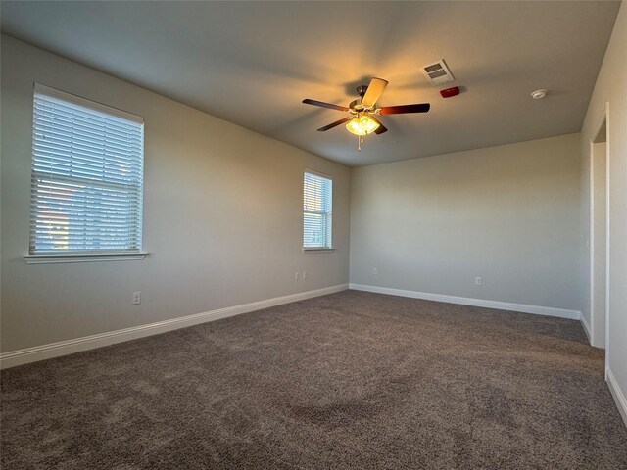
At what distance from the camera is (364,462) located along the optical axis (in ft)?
4.66

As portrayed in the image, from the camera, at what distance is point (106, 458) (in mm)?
1425

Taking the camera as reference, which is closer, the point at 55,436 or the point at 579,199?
the point at 55,436

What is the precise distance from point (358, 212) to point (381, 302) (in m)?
2.01

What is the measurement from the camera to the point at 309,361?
2572 millimetres

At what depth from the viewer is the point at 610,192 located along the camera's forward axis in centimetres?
215

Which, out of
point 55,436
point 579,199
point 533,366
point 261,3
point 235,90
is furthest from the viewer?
point 579,199

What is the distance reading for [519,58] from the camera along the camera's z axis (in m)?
2.47

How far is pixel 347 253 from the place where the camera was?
6270 mm

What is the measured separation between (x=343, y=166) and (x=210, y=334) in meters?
4.16

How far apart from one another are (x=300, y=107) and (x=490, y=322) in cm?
358

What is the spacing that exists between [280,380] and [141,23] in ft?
9.08

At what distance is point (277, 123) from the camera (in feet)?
13.1

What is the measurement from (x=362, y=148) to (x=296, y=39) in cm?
285

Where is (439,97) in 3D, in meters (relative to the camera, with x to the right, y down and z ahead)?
(1.32, -1.44, 3.17)

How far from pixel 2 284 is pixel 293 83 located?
293 centimetres

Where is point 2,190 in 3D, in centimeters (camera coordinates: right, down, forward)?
(-238, -34, 232)

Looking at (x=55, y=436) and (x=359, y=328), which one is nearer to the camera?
(x=55, y=436)

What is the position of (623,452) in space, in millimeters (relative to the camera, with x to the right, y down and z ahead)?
(1543, 1085, 1507)

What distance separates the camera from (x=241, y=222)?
4176mm

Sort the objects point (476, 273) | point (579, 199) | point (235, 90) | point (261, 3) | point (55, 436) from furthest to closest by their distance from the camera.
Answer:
point (476, 273) → point (579, 199) → point (235, 90) → point (261, 3) → point (55, 436)

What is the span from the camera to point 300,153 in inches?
202

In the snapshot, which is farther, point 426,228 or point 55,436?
point 426,228
